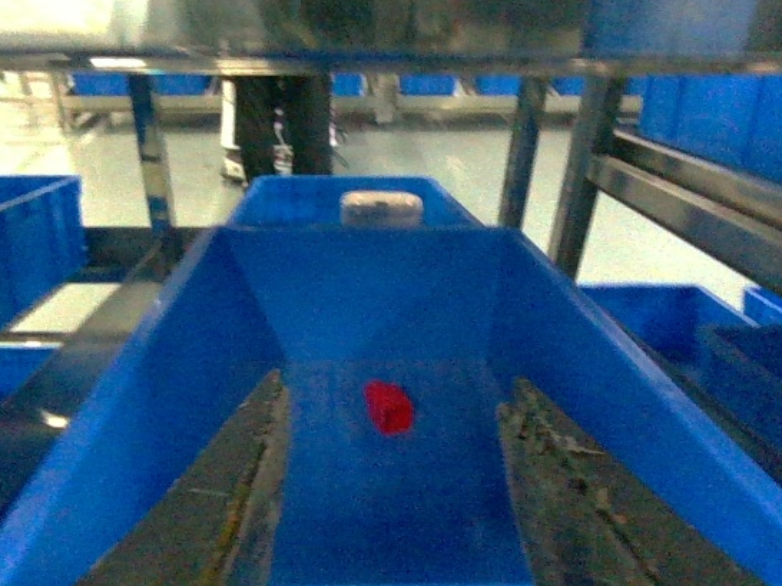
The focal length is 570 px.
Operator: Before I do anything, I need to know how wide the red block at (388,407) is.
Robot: about 5 centimeters
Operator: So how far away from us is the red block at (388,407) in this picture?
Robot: about 57 centimeters
